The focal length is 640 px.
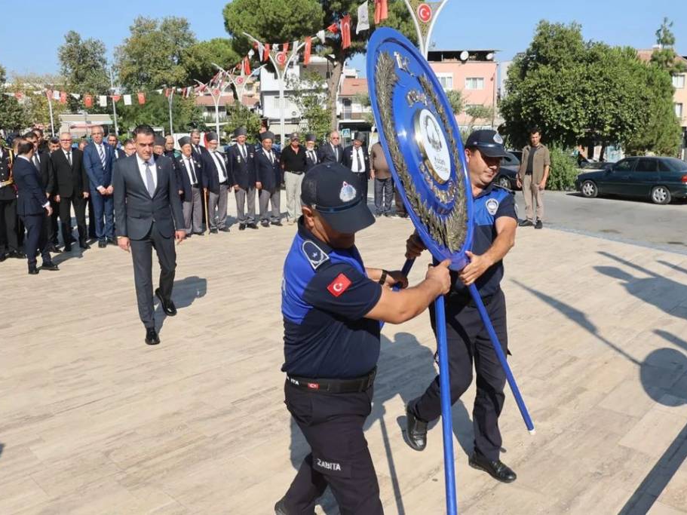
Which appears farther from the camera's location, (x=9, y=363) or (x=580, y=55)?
(x=580, y=55)

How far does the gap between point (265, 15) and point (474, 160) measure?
41.1 m

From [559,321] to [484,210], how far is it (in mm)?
3449

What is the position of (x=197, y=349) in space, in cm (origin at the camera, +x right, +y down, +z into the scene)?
(-135, 85, 598)

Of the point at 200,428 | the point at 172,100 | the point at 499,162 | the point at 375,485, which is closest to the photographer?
the point at 375,485

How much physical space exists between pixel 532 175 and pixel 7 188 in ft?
30.0

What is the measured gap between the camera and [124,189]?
20.1ft

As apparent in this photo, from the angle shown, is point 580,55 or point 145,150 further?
point 580,55

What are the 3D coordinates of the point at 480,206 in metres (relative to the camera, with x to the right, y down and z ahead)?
(0.78, -0.29, 3.65)

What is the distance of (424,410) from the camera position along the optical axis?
3.88 meters

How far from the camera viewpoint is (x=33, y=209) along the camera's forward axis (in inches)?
356

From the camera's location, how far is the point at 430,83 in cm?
302

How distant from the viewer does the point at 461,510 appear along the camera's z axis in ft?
11.0

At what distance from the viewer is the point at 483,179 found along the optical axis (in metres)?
3.61

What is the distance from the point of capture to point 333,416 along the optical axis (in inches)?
102

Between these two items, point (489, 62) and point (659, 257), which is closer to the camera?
point (659, 257)

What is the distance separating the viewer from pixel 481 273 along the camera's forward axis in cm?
308

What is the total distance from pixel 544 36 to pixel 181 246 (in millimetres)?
32097

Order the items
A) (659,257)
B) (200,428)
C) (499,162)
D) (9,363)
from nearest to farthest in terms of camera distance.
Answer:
(499,162) < (200,428) < (9,363) < (659,257)

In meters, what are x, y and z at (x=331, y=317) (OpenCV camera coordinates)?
(-0.05, 0.24, 2.52)

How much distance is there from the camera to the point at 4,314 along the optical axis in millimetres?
7227

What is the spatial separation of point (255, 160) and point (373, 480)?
10966 mm

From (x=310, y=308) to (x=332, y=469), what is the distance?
2.14ft
